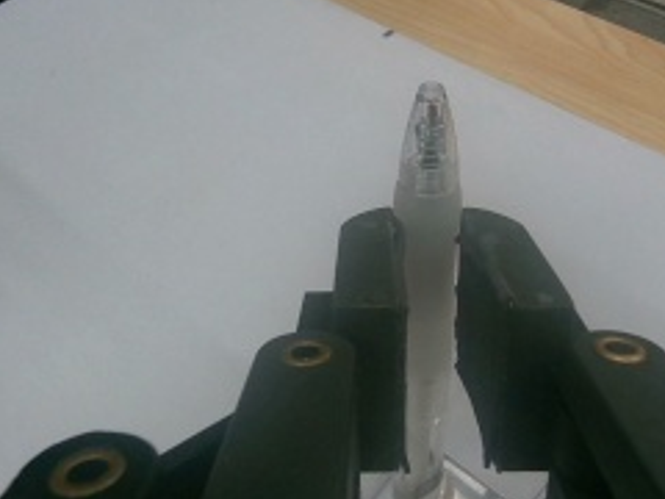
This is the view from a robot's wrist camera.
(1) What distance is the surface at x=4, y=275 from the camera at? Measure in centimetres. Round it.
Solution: 26 centimetres
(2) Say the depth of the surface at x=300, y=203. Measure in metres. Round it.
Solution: 0.26 metres
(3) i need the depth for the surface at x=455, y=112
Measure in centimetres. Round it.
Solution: 28 centimetres
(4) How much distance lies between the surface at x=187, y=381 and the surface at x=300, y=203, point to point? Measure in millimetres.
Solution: 88 millimetres
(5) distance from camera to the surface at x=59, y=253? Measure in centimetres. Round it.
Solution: 26 centimetres
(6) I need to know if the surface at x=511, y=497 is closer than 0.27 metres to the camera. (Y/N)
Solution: Y
